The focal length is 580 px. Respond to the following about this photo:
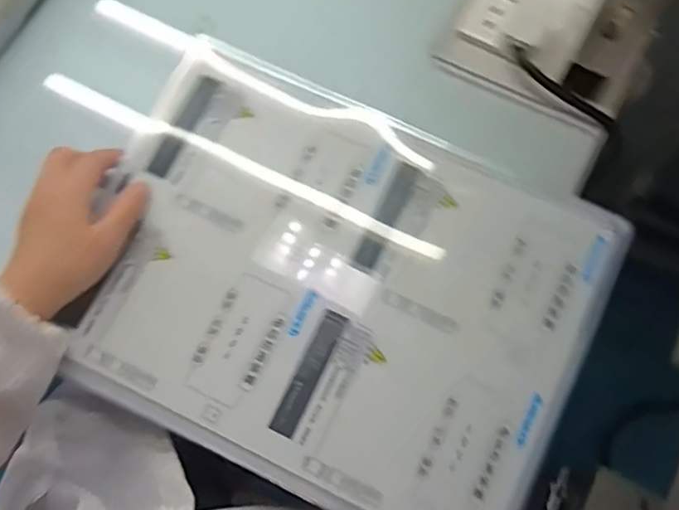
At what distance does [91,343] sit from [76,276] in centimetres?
5.1

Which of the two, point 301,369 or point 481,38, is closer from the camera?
point 301,369

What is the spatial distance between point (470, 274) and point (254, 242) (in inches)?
6.61

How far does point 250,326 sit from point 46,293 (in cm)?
14.7

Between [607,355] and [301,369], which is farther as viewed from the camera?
[607,355]

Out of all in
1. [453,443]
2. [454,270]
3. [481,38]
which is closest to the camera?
[453,443]

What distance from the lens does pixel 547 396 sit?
1.376 feet

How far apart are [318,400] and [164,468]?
12.8cm

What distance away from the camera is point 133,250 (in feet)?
1.479

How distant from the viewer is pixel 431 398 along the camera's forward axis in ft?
1.374

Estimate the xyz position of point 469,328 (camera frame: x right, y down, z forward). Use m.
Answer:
(0.097, 0.055, 0.434)

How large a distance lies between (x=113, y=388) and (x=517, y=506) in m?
0.303

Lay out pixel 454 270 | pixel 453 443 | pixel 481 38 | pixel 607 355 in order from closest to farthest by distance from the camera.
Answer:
pixel 453 443, pixel 454 270, pixel 481 38, pixel 607 355

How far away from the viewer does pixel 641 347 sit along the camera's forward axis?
79.3 cm

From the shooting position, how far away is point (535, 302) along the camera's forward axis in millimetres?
441

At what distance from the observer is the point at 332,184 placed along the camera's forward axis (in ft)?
1.541

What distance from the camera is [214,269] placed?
1.465 feet

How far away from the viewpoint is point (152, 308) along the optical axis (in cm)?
43.7

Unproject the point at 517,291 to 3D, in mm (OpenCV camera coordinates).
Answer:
(134, 28, 444)

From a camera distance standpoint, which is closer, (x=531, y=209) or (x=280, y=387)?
(x=280, y=387)

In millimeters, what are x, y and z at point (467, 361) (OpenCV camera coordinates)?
(93, 78, 426)

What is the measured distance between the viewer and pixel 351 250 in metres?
0.451

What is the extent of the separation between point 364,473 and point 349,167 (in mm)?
234
